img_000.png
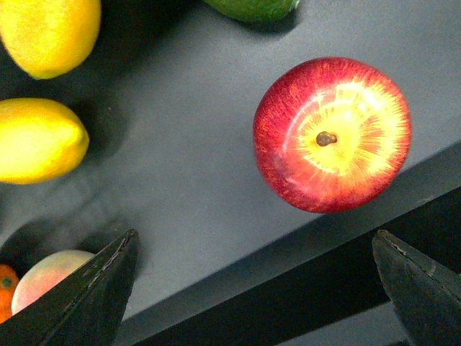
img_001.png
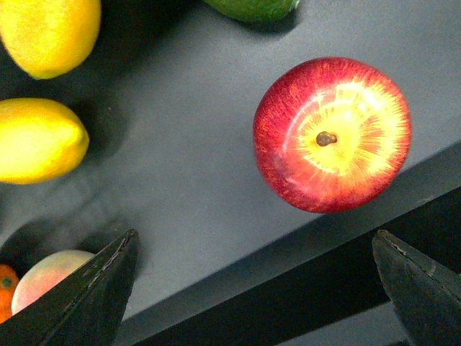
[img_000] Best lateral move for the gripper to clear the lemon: right.
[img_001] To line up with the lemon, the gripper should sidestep left.
